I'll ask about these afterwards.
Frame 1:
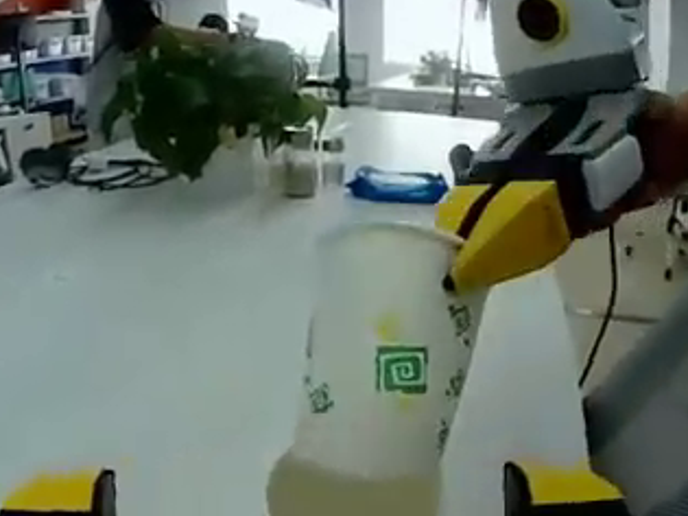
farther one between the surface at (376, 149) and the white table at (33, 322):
The surface at (376, 149)
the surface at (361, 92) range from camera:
3.774 m
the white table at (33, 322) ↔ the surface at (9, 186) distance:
0.733 m
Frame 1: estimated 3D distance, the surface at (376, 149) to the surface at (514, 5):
1.037 m
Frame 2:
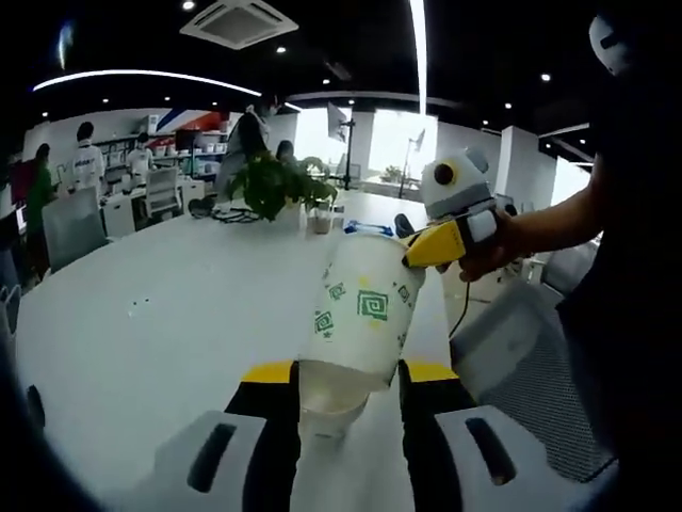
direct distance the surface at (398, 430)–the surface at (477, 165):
0.327 m
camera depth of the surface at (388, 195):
3.483 m
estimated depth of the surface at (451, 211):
0.225 m
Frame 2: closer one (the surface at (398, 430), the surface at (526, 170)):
The surface at (398, 430)
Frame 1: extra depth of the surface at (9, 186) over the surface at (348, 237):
0.766 m
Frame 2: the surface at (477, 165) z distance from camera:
0.212 m
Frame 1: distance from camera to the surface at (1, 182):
2.320 m
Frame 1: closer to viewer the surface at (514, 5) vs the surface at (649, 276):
The surface at (514, 5)
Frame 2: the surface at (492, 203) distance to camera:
0.189 m
